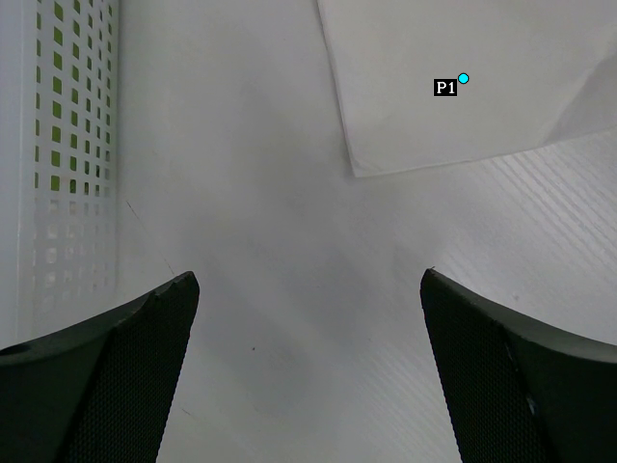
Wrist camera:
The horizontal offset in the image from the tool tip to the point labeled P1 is 8 centimetres to the right.
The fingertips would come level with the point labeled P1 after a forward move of 11 centimetres.
